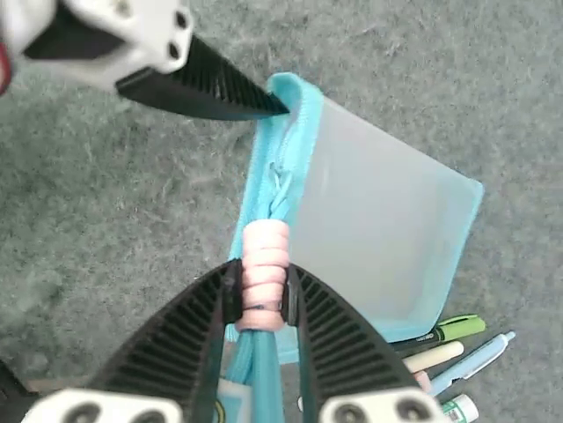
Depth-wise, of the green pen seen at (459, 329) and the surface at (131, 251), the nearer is the surface at (131, 251).
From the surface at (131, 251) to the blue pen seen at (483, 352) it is 293 mm.
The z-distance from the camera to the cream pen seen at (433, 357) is 321 mm.
